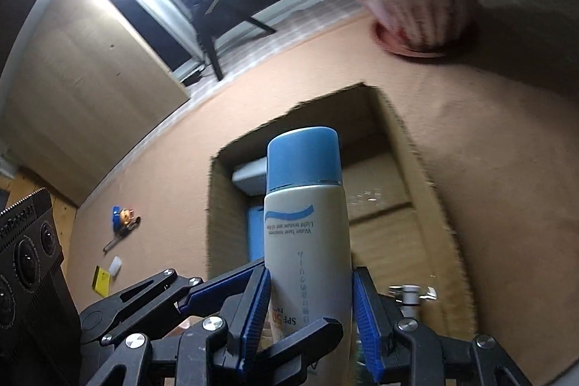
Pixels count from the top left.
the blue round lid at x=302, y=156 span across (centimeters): 3
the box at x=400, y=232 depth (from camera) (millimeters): 202
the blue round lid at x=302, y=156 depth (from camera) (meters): 0.11
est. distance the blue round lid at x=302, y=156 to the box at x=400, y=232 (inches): 5
